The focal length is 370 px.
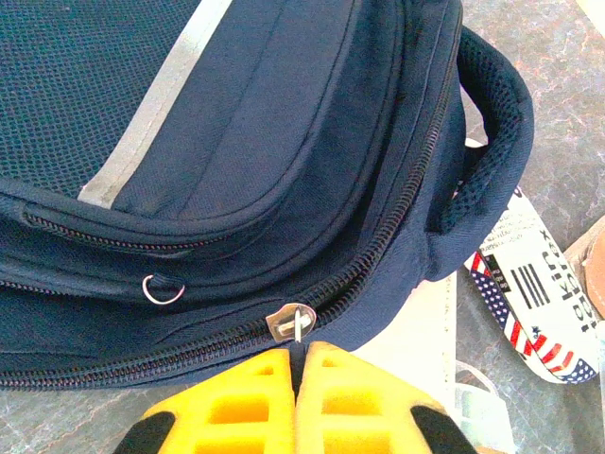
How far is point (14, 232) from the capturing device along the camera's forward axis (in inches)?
4.29

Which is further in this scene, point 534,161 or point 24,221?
point 534,161

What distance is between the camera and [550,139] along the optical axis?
1.094 feet

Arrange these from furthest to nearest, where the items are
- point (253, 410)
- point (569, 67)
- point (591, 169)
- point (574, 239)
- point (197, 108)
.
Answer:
point (569, 67) > point (591, 169) > point (574, 239) > point (197, 108) > point (253, 410)

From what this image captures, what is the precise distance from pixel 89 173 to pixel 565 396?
28.2cm

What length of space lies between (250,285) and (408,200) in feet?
0.202

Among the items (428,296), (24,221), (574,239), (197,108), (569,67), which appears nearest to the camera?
(24,221)

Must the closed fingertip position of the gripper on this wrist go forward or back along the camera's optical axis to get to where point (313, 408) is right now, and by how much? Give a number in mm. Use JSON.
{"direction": "back", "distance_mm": 30}

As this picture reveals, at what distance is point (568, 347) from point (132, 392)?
0.732 feet

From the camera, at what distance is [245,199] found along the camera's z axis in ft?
0.414

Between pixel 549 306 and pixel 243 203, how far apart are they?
0.184 m

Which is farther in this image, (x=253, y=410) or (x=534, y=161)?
(x=534, y=161)

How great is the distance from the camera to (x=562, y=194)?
12.08 inches

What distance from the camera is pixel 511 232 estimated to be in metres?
0.218

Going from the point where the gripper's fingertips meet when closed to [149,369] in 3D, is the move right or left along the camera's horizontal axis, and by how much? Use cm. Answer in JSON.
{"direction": "left", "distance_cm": 4.3}

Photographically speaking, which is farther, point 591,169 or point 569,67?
point 569,67

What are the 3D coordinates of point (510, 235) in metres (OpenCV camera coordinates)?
(0.125, 0.004, 0.217)

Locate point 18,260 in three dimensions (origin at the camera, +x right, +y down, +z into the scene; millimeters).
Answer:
(-84, 10, 110)

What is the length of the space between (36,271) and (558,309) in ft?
0.805

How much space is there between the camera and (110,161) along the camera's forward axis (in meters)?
0.119

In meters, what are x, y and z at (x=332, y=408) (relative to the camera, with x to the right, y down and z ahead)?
(0.007, 0.035, 0.073)

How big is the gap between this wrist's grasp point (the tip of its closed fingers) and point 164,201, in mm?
66

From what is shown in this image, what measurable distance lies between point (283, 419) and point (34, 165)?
107 mm

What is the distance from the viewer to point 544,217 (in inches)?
11.32

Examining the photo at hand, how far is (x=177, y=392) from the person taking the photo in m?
0.160

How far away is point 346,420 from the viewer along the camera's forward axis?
0.195ft

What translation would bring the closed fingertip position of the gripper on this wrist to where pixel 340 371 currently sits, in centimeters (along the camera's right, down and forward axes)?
(0.8, -0.5, -1.7)
